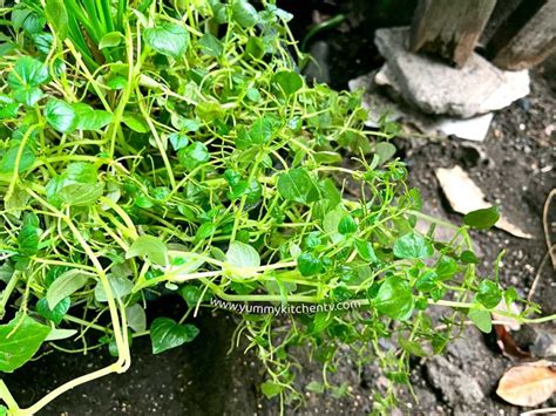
> Does the stone located at column 446, row 80 appear deeper in the image than the dark green leaf located at column 170, row 334?
(A) No (B) Yes
B
> Which object has the greater depth, the surface at column 271, row 227 or the surface at column 447, row 182?
(A) the surface at column 271, row 227 (B) the surface at column 447, row 182
B
> What's the distance to the fallen dried leaf located at column 469, row 197 from the camera position?
(A) 1.763 meters (B) 0.891 meters
B
> please estimate depth for the dry brown leaf located at column 509, row 343
(A) 0.821 meters (B) 1.661 meters
A
> Depth estimate for the surface at column 452, row 33, please.
(A) 0.876 meters (B) 0.614 meters
A
> Not the pixel distance, the real one: how far is the fallen dried leaf located at column 469, row 197 from the stone located at column 446, row 80?
(A) 0.101 meters (B) 0.063 meters (C) 0.164 meters (D) 0.264 meters
A
> the depth at the surface at column 541, row 215?
(A) 9.107 meters (B) 0.888 meters (C) 4.192 meters (D) 1.929 meters
B
